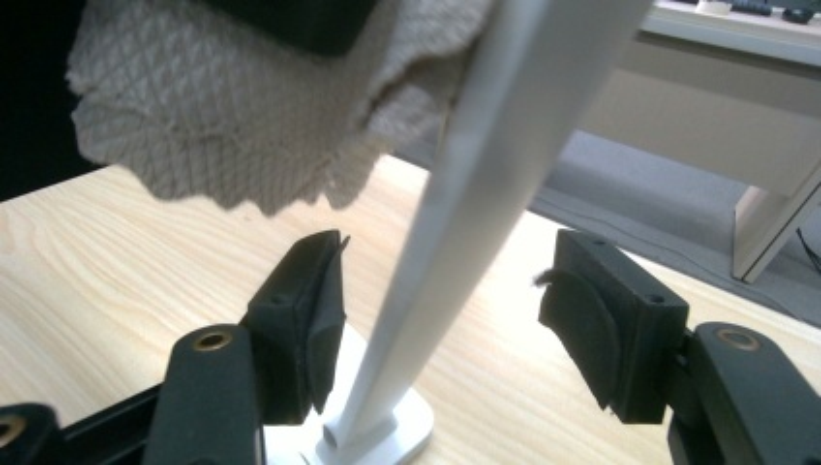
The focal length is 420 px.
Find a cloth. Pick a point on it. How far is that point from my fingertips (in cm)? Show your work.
Where the fingertips would meet: at (443, 257), depth ~ 11.2 cm
Cloth: at (241, 121), depth ~ 6.5 cm
Ahead = object depth - fingertip depth = 6.5 - 11.2 = -4.7 cm
Right of the fingertips ~ -3.5 cm
Down from the fingertips ~ -2.4 cm
Straight-line distance = sqrt(ahead**2 + right**2 + down**2) = sqrt((-4.7)**2 + (-3.5)**2 + (-2.4)**2) = 6.3 cm
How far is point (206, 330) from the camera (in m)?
0.081
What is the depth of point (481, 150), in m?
0.065
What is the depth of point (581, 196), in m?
1.784
